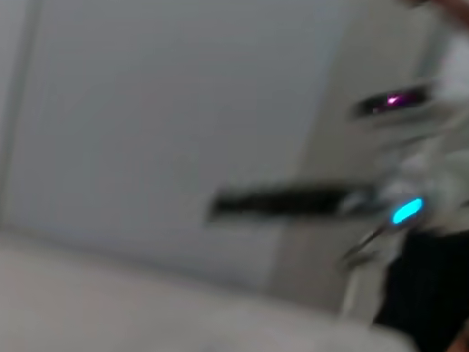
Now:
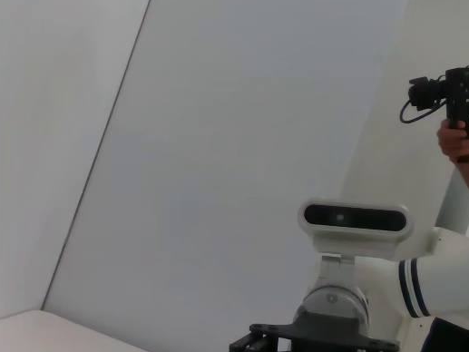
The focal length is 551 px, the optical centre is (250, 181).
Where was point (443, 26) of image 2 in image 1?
out of view
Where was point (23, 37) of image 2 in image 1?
out of view
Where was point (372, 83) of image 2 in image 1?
out of view
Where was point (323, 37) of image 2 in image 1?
out of view
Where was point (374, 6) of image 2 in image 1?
out of view
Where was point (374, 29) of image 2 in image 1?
out of view
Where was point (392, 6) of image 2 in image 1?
out of view
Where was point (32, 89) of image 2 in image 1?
out of view
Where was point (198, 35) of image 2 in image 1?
out of view
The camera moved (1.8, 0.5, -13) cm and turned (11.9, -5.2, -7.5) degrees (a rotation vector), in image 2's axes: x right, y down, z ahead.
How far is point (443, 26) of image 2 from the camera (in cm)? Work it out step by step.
Same point in image 1: out of view, so can't triangulate
Estimated depth ≈ 196.3 cm
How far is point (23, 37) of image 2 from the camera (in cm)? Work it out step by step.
Same point in image 1: out of view, so can't triangulate
Estimated depth ≈ 61.8 cm
